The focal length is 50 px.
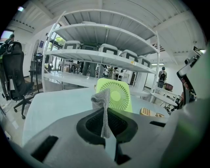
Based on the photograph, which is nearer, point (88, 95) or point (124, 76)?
point (88, 95)

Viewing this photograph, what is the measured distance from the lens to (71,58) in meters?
0.924

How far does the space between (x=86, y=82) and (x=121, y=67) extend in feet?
3.036

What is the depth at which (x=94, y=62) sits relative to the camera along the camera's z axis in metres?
1.086

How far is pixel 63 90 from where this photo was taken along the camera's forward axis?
3.805 feet

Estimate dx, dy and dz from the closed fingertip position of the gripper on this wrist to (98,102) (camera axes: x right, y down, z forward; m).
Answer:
(-0.024, -0.005, 0.007)

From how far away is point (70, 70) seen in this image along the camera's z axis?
1926 millimetres

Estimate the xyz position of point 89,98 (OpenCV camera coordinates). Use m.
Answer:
(-0.085, 0.084, 0.261)

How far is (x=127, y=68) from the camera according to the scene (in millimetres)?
1127

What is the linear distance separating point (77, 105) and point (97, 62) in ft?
3.531

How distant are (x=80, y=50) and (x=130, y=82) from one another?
3324 mm

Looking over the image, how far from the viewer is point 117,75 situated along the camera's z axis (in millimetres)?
4410

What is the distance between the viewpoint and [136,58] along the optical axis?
732 millimetres

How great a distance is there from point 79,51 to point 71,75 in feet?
1.730

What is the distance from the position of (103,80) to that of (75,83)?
54.5 cm

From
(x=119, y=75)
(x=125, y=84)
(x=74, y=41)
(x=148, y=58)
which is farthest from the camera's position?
(x=119, y=75)

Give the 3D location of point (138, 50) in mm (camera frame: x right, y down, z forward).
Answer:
(714, -728, 833)

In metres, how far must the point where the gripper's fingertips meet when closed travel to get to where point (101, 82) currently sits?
0.088

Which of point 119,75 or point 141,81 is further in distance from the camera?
point 119,75

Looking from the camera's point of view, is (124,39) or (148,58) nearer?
(124,39)

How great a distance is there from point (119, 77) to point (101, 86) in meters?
4.425

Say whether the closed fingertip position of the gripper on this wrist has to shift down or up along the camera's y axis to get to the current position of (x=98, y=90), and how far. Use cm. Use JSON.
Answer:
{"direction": "up", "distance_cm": 2.9}

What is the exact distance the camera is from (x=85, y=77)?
3.128 ft

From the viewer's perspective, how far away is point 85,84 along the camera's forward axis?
59.0 centimetres

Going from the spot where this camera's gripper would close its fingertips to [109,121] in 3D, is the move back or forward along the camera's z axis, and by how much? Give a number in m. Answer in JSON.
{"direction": "back", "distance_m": 0.019}

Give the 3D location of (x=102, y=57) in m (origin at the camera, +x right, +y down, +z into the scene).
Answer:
(-0.033, -0.337, 0.598)

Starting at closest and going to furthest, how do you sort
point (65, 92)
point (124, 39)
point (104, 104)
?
point (104, 104) < point (65, 92) < point (124, 39)
